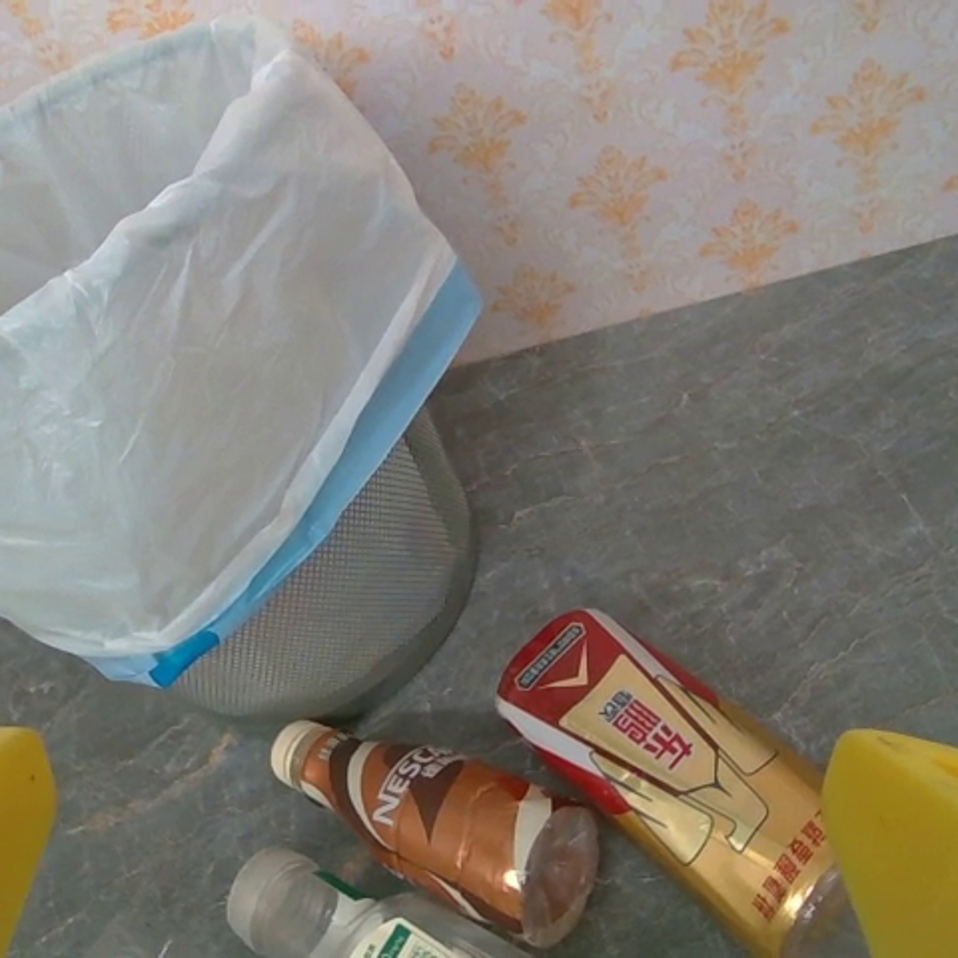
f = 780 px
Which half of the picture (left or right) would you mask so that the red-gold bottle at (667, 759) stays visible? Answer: Left.
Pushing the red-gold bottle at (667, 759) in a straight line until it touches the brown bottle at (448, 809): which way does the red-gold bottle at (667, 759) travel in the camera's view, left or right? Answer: Left.
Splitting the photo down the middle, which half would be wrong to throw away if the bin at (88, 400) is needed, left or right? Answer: Left.
